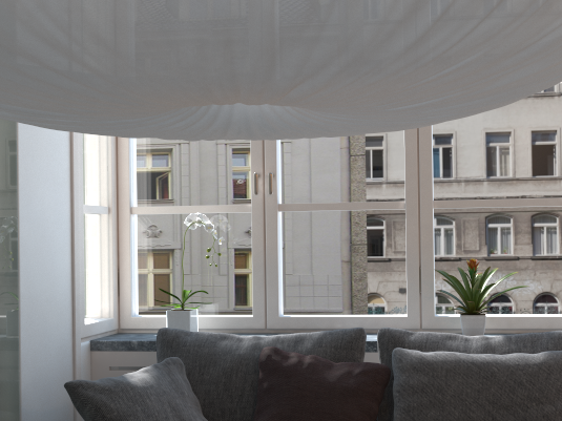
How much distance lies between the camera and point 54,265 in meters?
3.64

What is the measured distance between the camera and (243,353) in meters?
3.51

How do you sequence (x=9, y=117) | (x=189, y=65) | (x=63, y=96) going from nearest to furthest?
(x=189, y=65) < (x=63, y=96) < (x=9, y=117)

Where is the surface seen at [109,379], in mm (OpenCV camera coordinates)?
(-599, 593, 3268)

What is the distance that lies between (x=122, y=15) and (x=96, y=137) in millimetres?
35887

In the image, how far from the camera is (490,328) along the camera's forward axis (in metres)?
3.95

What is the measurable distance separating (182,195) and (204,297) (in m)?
7.15

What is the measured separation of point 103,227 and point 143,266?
143ft

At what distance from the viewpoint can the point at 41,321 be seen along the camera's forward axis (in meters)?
3.52

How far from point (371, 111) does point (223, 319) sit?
265cm

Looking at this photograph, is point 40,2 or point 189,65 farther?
point 189,65

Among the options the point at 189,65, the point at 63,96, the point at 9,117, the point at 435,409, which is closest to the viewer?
the point at 189,65

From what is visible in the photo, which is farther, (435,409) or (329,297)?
(329,297)

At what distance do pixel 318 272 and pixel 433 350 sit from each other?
57.5 metres

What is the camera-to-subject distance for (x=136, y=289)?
41.1 metres

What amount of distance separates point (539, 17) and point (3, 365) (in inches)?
96.9

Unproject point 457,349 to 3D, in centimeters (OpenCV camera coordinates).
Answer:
(65, 51, 338)

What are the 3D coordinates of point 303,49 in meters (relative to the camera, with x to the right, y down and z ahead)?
(0.03, -0.22, 1.29)

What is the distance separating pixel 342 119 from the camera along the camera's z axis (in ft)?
5.90

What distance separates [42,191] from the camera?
3563 mm

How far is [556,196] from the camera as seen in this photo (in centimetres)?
5598

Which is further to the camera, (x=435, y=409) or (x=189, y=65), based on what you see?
(x=435, y=409)

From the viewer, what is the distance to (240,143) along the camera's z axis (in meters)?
63.0
